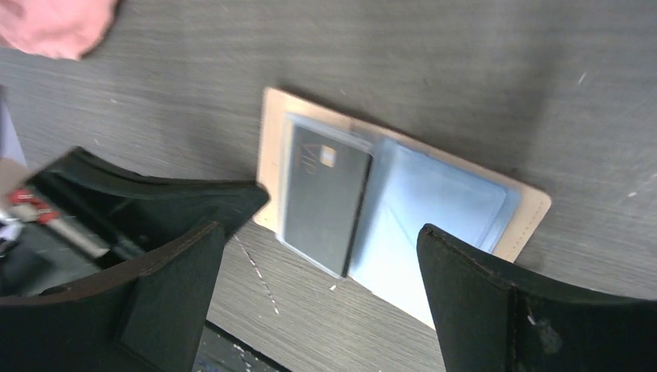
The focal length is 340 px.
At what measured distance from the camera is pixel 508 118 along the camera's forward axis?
14.8 cm

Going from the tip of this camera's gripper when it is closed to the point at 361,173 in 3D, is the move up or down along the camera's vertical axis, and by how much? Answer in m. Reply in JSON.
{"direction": "up", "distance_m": 0.027}

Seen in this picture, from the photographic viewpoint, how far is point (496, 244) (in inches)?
6.41

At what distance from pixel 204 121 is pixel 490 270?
0.225 meters

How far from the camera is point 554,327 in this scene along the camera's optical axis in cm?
6.1

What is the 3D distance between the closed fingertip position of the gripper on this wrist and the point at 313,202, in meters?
0.058

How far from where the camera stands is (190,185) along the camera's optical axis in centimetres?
21.5

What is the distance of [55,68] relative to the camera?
345 mm

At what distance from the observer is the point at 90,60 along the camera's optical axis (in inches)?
12.05

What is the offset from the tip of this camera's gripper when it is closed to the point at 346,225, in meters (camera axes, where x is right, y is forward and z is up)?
(0.016, 0.047, -0.002)

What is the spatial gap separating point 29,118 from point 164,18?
317 mm

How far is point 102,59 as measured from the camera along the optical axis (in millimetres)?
296

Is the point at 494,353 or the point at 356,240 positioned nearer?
the point at 494,353

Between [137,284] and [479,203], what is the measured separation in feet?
0.482

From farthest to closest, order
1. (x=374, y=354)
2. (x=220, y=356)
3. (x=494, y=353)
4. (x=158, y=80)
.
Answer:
(x=220, y=356)
(x=158, y=80)
(x=374, y=354)
(x=494, y=353)

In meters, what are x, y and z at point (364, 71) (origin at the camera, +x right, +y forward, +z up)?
(0.021, 0.176, 0.062)

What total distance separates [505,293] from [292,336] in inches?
9.55

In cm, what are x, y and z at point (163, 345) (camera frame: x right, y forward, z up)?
(-4.6, 9.5, -4.4)

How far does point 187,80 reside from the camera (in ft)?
0.815

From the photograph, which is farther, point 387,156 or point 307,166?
point 307,166

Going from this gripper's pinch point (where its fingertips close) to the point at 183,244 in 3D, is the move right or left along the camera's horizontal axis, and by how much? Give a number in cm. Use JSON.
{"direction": "left", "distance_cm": 4.4}

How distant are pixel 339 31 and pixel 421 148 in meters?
0.075

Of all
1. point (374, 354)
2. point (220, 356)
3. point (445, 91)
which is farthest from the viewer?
point (220, 356)

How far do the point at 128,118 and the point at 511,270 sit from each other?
326mm

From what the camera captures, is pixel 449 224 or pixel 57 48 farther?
pixel 57 48

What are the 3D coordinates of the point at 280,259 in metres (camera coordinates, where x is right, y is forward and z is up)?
(-0.034, 0.261, -0.054)

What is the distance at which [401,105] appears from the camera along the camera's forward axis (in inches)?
6.75
